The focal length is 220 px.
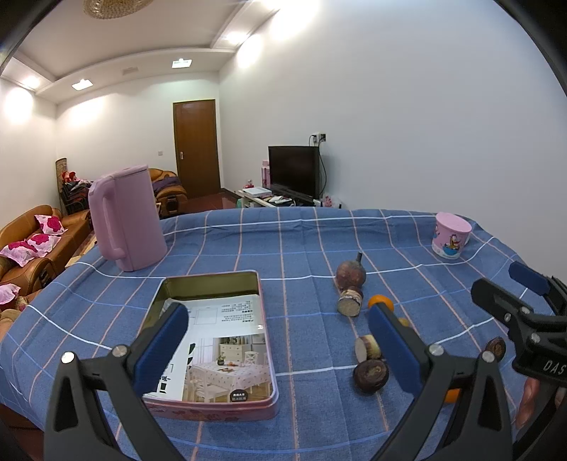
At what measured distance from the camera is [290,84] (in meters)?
1.758

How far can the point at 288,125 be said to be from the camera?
2.007 meters

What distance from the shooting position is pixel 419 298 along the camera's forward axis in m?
0.292

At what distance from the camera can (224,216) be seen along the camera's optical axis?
51.9cm

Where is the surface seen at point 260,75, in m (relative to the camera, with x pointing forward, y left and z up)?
(2.167, 0.218, 2.137)

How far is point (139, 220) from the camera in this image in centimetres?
38.6

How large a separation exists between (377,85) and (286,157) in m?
1.092

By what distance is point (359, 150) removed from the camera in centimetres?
135.8

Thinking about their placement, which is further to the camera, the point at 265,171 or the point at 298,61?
the point at 265,171

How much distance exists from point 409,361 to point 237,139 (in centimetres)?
368.9

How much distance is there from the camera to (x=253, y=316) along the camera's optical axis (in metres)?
0.287

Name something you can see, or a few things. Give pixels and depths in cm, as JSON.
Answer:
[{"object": "rectangular tin", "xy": [236, 319], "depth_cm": 28.4}]

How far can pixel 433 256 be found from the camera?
1.345ft

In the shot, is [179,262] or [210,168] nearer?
[179,262]

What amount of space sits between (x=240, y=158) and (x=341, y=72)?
7.793 ft

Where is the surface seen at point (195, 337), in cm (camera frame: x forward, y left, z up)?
(25.1, 10.8, -12.4)

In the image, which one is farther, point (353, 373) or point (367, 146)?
point (367, 146)

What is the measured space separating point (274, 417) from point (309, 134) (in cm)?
200.4
